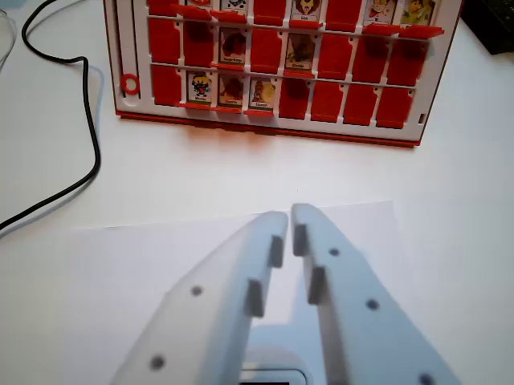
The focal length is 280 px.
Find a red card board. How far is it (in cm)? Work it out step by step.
Location: (273, 61)
Endpoints: (112, 71), (441, 71)
Size in pixels = 441 - 112 = 329 px
Physical size ≈ 30.4 cm
Distance from the camera = focal length · physical size / size in pixels = 280 · 30.4 / 329 = 25.9 cm
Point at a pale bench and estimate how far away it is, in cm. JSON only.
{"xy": [161, 184], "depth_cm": 26.7}
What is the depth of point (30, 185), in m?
0.26
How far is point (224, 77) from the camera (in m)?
0.27
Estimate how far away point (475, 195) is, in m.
0.27
